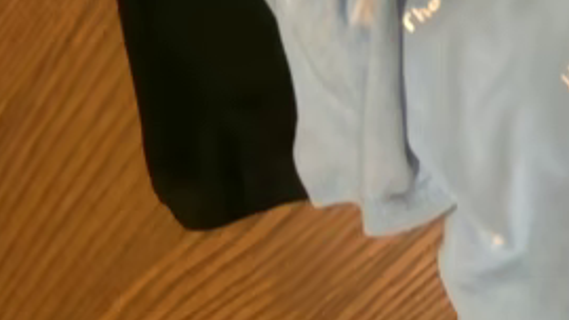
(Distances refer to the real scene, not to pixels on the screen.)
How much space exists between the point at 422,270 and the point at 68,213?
0.639ft

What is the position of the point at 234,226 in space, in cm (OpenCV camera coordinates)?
(-2.2, 3.1, 33.2)

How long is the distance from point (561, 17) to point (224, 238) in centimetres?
18.6

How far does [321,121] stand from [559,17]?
0.338 feet

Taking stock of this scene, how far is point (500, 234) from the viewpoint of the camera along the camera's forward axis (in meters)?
0.26

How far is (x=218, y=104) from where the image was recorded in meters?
0.31

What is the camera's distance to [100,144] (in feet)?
1.19

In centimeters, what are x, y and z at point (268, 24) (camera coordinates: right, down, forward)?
(-0.6, -5.9, 30.0)

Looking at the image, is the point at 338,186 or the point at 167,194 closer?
the point at 338,186

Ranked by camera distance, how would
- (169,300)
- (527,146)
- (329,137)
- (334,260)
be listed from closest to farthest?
(527,146)
(329,137)
(334,260)
(169,300)

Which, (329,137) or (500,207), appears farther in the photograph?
(329,137)

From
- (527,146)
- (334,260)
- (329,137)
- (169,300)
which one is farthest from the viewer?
(169,300)

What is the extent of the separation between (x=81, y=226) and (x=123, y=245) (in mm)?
28

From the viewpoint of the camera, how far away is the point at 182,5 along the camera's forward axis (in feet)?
1.03

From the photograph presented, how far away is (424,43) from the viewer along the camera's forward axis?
24.6cm

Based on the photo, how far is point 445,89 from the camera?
0.809 feet

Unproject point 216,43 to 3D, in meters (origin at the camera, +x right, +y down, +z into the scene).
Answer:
(-0.029, -0.052, 0.312)

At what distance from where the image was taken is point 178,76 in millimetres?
318

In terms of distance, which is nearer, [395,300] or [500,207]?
[500,207]

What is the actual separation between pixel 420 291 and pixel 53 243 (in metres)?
0.20

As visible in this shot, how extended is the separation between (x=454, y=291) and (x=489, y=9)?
11.7 cm

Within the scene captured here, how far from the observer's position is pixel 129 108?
35.0 cm

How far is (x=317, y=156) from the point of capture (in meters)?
0.29
